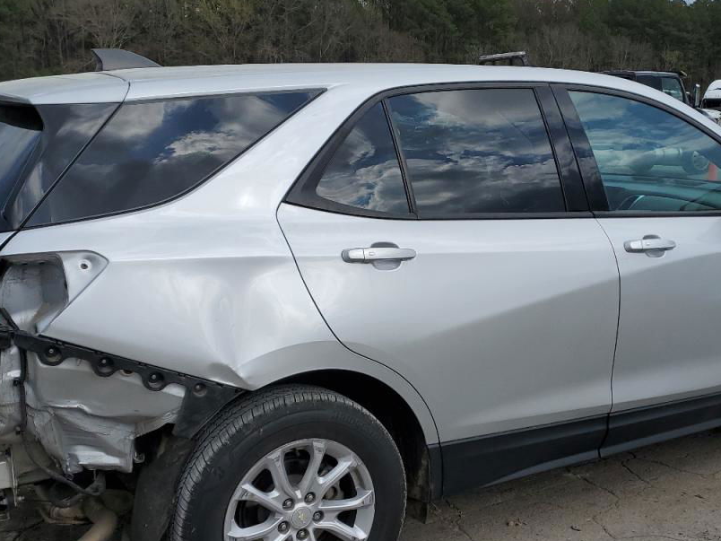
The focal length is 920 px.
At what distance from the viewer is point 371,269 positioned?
3015 mm

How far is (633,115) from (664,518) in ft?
5.50

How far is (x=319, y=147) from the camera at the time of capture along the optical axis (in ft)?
10.1

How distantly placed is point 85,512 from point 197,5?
7910 centimetres

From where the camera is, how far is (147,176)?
2872 millimetres

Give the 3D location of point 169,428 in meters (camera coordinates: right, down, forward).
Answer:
(-0.59, 0.48, 2.84)

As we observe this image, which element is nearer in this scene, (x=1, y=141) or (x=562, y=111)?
(x=1, y=141)

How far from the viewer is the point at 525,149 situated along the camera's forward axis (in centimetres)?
350

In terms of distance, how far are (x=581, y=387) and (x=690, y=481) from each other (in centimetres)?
107

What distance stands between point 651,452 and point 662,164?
1493 millimetres

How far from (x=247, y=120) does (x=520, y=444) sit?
151cm

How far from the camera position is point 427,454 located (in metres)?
3.19

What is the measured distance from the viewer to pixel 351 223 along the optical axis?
305 cm

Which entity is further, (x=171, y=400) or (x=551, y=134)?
(x=551, y=134)

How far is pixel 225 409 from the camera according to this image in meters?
2.84

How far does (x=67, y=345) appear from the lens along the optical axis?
2.64m

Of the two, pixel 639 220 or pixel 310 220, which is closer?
pixel 310 220

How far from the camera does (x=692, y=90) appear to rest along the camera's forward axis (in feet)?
116

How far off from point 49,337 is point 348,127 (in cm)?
119

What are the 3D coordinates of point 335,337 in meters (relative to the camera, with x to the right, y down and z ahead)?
(-0.08, 0.21, 2.91)

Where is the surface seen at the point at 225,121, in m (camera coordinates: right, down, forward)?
(-0.43, -0.48, 3.03)
